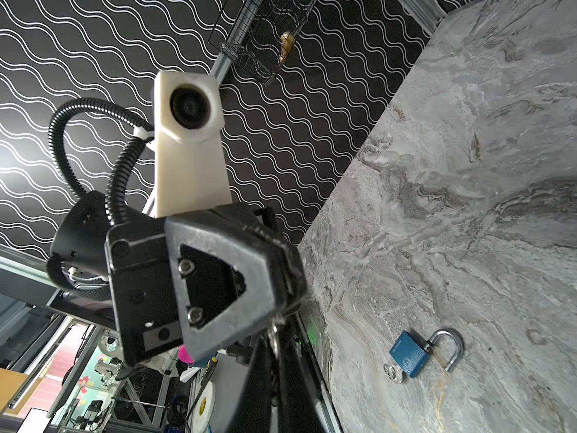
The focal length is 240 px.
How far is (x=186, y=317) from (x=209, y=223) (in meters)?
0.046

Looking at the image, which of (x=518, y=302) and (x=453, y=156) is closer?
(x=518, y=302)

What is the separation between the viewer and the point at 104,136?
529mm

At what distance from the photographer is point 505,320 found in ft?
0.855

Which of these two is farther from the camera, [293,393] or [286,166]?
[286,166]

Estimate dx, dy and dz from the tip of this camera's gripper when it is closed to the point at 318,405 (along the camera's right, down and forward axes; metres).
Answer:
(0.053, 0.235, 0.304)

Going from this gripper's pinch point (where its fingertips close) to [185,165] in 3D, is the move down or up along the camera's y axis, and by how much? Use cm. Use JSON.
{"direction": "up", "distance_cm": 7.6}

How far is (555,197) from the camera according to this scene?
0.271 meters

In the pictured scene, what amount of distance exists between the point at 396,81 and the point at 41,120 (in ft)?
2.845

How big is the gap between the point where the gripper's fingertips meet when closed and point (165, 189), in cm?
9.8

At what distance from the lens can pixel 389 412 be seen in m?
0.312

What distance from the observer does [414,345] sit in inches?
12.17

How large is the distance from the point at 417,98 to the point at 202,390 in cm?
95.2

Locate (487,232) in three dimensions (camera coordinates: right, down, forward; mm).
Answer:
(240, 18, 308)

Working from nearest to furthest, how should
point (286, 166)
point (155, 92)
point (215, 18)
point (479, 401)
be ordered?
point (155, 92) → point (479, 401) → point (215, 18) → point (286, 166)

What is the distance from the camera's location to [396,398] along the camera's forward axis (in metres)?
0.312

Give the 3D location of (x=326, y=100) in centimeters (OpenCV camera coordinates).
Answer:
(9.9, -29.1, 64.4)

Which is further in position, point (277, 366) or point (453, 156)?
point (453, 156)

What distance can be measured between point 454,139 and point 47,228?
88.3 centimetres

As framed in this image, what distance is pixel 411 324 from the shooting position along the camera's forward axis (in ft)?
1.103

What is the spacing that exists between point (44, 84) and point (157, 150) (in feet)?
1.969

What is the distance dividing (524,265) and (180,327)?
1.091 ft

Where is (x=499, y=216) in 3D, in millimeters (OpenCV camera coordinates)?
(252, -1, 306)

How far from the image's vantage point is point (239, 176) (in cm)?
64.8

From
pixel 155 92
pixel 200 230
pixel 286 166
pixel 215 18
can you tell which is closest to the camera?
pixel 200 230

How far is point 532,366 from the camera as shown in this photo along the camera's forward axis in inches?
9.17

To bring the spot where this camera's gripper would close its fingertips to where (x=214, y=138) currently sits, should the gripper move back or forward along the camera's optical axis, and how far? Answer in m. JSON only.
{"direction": "forward", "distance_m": 0.046}
